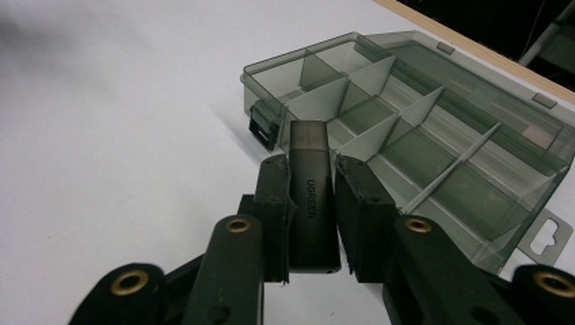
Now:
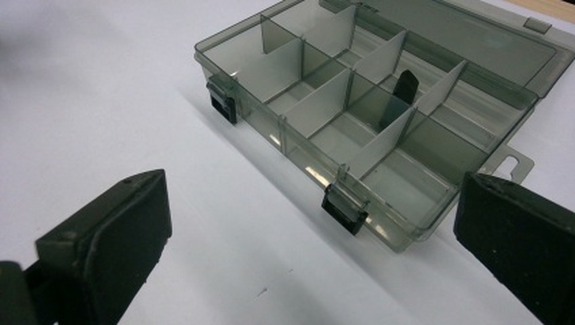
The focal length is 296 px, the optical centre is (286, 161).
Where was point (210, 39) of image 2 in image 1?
[260, 64]
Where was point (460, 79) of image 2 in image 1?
[490, 139]
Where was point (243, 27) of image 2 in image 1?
[289, 59]
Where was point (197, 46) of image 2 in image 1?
[246, 68]
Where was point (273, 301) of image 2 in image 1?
out of view
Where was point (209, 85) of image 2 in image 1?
[254, 109]
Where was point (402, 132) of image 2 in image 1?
[441, 181]
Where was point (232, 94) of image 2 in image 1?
[278, 121]
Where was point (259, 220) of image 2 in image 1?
hidden
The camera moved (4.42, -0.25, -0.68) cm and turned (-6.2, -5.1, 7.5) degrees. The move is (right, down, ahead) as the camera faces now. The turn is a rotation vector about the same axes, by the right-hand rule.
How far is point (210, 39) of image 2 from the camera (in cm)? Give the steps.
Same point in image 1: (260, 64)
Lens distortion: small
With the camera's turn undone = (260, 64) rotated by (6.2, 5.1, -7.5) degrees = (271, 31)
Shift in x = 271 − 210 = 61 px
Pixels from centre = 271 − 286 = -15 px
Depth = (focal length × move right − pixels from centre × move ahead) ÷ shift = (296 × 4.42 − (-15) × (-0.68)) ÷ 61 = (1308.32 − 10.2) ÷ 61 = 1298.12 ÷ 61 = 21.3 cm
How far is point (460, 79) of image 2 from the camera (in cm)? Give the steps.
Same point in image 1: (490, 139)
Lens distortion: small
With the camera's turn undone = (490, 139) rotated by (6.2, 5.1, -7.5) degrees = (529, 73)
Shift in x = 529 − 460 = 69 px
Pixels from centre = 529 − 286 = 243 px
Depth = (focal length × move right − pixels from centre × move ahead) ÷ shift = (296 × 4.42 − 243 × (-0.68)) ÷ 69 = (1308.32 − (-165.24)) ÷ 69 = 1473.56 ÷ 69 = 21.4 cm
